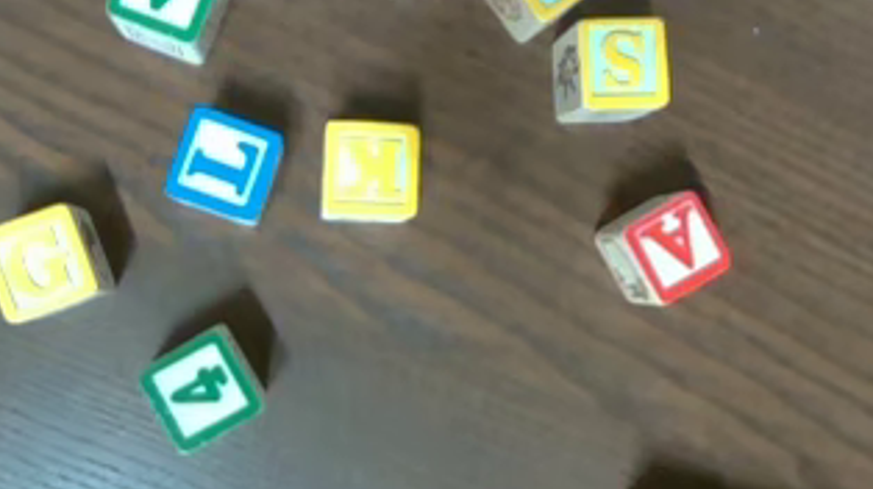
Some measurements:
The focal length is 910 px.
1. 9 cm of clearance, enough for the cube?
Yep.
